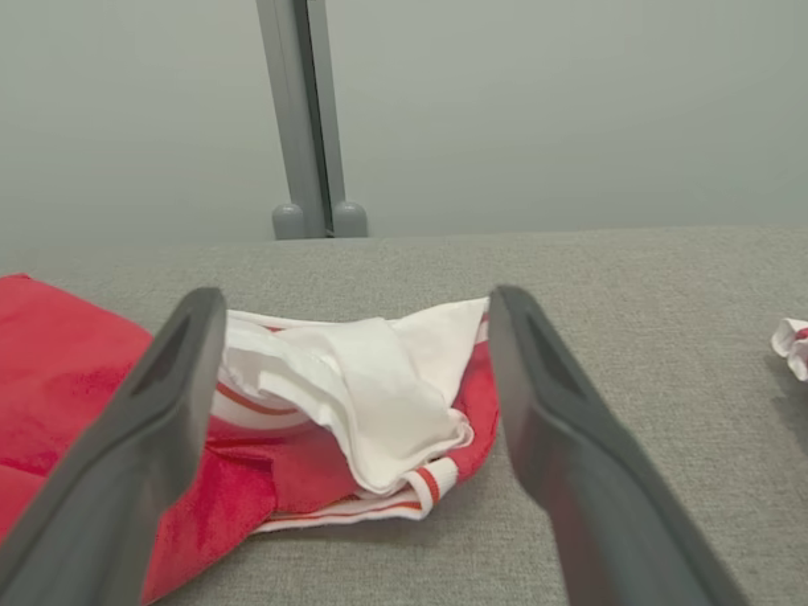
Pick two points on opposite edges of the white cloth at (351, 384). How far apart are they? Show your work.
Real size ≈ 5.7 cm
Endpoints: (348, 323), (357, 482)
Size in pixels = √((357 - 348)² + (482 - 323)²) = 159 px
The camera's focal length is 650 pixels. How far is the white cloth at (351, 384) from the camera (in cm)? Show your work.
Distance from the camera = focal length × real size / size in pixels = 650 × 5.7 / 159 = 23.3 cm
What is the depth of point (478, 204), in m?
0.758
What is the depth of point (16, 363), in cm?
28.2
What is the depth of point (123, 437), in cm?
7.5
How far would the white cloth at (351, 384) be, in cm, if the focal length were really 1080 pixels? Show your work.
Distance from the camera = focal length × real size / size in pixels = 1080 × 5.7 / 159 = 38.7 cm
